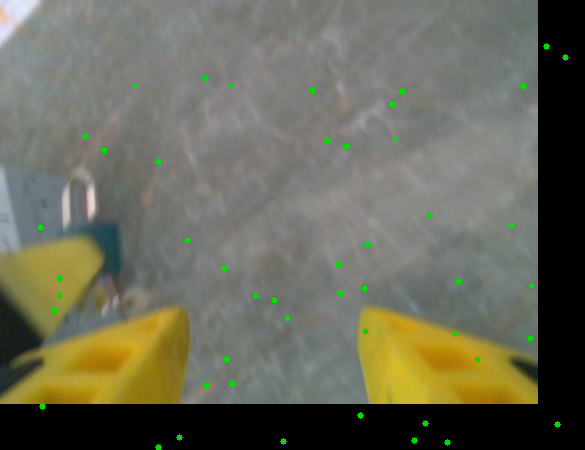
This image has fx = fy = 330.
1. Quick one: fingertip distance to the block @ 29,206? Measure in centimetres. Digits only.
29
